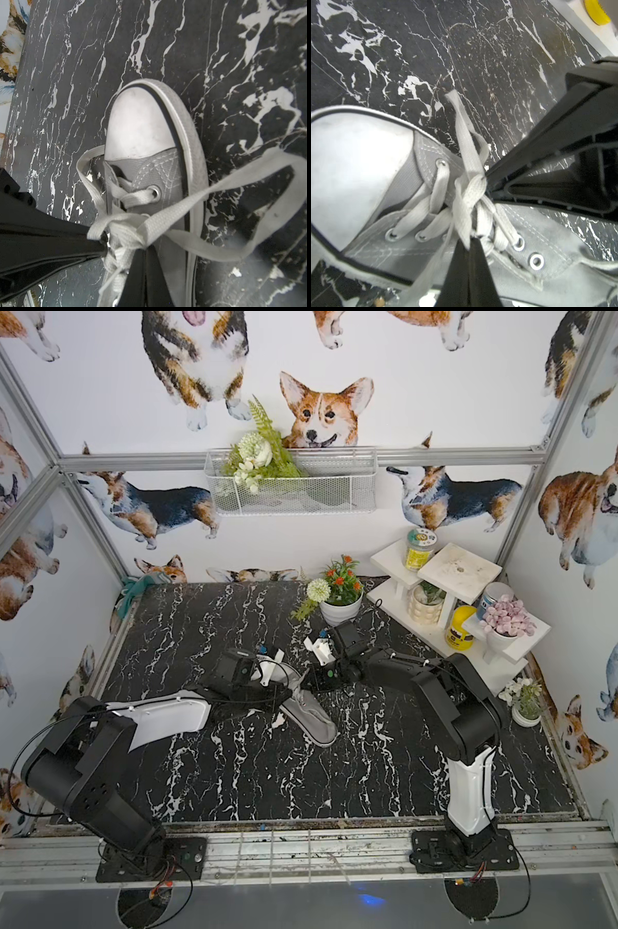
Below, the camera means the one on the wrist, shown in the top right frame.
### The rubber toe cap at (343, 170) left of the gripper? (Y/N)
Y.

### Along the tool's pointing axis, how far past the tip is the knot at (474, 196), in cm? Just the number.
1.9

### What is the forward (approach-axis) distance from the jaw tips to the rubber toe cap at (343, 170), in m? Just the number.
0.024

